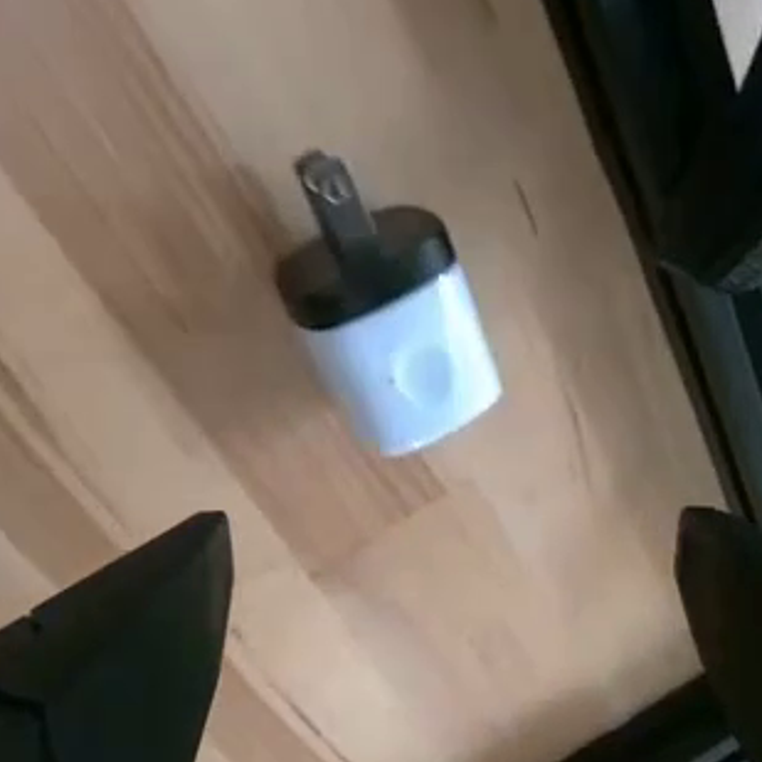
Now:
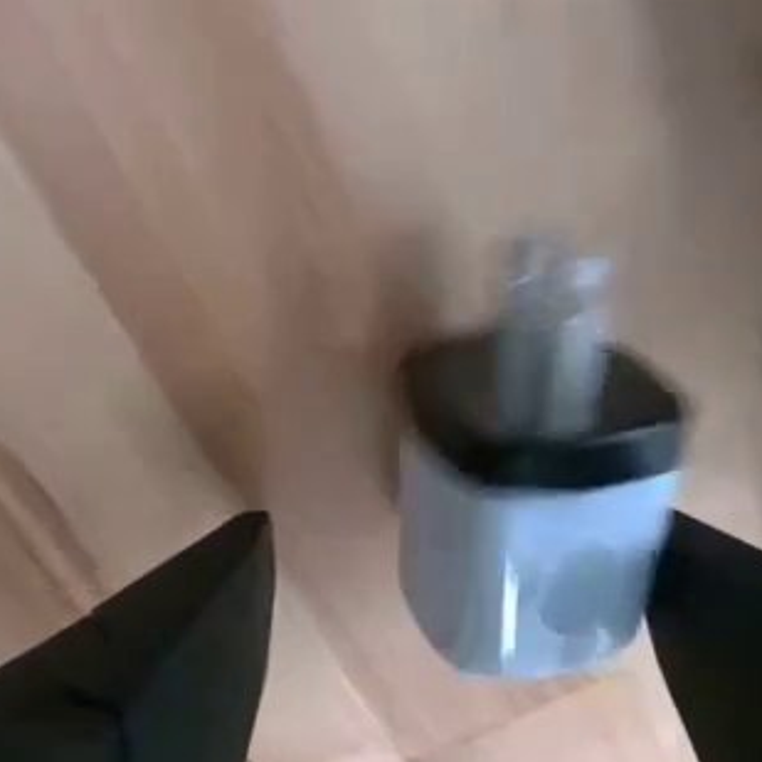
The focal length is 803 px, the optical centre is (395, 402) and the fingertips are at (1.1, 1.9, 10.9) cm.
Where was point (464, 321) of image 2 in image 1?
[302, 231]
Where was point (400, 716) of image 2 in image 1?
[298, 534]
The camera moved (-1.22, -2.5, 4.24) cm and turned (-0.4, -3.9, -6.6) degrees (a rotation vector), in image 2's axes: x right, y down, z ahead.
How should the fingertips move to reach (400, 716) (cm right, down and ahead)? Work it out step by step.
Match in image 1: (298, 534)
Lens distortion: small
Without the rotation = (298, 534) rotated by (0.4, 3.9, 6.6) degrees = (339, 519)
Parallax in y = 519 - 716 = -197 px
Pixels from centre = 519 - 402 = 117 px
Depth = (focal length * move down - pixels from centre * move ahead) / parallax = (803 * (-2.5) - 117 * 4.24) / (-197) = (-2007.5 - 496.08) / (-197) = -2503.58 / (-197) = 12.7 cm
Right of the camera = (x - centre x) * depth / focal length = (400 - 395) * 12.7 / 803 = 0.1 cm
Down from the camera = (y - centre y) * depth / focal length = (716 - 402) * 12.7 / 803 = 5.0 cm
Offset = (right, down, depth) - fingertips = (0.1, 5.0, 12.7) - (1.1, 1.9, 10.9) = (-1.0, 3.1, 1.8) cm
Would closing now pinch that exact spot? no
